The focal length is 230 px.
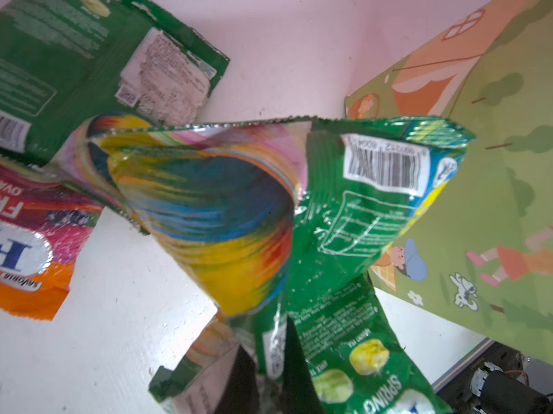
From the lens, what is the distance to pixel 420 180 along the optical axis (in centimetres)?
8.1

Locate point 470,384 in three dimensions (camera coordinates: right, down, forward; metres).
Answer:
(0.288, 0.248, 0.370)

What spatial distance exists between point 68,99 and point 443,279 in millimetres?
282

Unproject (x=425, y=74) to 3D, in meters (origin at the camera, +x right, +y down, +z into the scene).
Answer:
(0.103, -0.087, 0.167)

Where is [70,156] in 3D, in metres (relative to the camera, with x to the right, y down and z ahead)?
(-0.122, -0.028, 0.129)

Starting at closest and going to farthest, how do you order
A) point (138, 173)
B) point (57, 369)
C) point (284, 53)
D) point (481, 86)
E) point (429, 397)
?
point (138, 173), point (429, 397), point (481, 86), point (57, 369), point (284, 53)

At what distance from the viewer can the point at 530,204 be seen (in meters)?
0.130

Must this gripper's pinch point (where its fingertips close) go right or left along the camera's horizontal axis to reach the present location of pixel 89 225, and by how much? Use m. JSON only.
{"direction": "left", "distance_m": 0.136}

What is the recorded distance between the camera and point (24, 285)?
0.513 ft

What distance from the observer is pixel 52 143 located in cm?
12.4

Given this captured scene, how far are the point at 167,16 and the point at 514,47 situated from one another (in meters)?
0.226

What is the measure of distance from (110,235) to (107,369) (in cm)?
10.9

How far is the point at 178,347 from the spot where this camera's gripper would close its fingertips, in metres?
0.167

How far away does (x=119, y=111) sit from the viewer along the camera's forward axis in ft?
0.480

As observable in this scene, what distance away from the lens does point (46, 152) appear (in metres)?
0.124

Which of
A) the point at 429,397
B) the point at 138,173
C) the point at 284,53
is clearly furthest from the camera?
the point at 284,53

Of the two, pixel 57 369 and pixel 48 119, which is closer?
pixel 48 119

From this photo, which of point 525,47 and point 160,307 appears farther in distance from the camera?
point 160,307

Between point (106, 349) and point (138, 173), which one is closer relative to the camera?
point (138, 173)

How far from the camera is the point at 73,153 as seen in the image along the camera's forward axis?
13.0 cm

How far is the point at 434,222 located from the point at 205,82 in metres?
0.213

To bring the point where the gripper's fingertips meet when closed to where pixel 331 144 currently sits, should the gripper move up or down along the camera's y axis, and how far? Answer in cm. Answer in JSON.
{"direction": "up", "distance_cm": 6.8}

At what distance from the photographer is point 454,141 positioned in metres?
0.085

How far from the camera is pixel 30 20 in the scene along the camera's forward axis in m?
0.129

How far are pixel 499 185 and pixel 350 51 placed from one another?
21.5 centimetres

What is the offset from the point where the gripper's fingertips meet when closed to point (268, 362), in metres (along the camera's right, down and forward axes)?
(0.004, -0.005, -0.023)

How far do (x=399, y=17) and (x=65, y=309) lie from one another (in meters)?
0.466
